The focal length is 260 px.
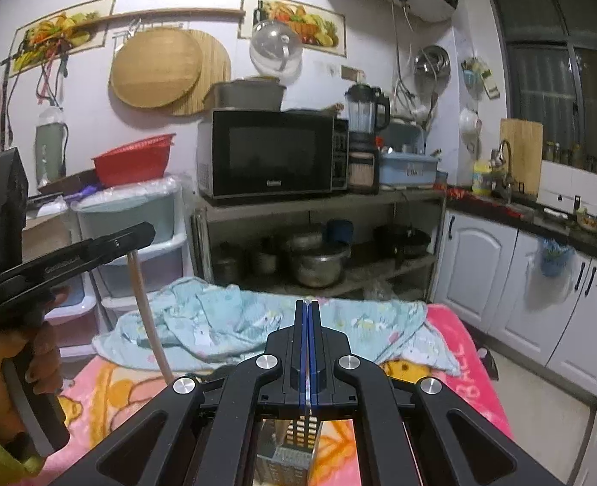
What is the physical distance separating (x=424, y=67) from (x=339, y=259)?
132.2 cm

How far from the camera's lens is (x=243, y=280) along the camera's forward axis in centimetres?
103.7

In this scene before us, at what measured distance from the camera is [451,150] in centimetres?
135.6

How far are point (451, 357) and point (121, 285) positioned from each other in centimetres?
90.9

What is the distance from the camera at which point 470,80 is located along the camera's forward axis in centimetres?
117.5

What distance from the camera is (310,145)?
78.1cm

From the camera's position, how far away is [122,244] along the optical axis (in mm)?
163

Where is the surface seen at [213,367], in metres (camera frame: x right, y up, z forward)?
(-0.155, -0.226, 0.423)

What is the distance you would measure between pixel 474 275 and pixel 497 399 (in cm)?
99.2

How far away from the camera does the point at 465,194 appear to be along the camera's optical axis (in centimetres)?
111.7

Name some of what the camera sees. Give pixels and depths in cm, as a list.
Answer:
- pink blanket (458,340): 46.9 cm
- microwave (270,156): 74.0 cm
- basket (287,464): 18.3 cm
- crumpled light blue cloth (231,323): 48.8 cm

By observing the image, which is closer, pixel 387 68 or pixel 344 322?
pixel 344 322

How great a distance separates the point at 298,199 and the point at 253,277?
406mm

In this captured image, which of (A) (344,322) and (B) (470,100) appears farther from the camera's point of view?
(B) (470,100)

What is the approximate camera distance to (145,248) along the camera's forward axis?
2.201ft

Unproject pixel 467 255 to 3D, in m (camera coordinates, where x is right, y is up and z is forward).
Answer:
(0.863, -0.061, 1.142)

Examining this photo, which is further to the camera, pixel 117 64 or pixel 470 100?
pixel 470 100

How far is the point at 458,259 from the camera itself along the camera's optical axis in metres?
1.197
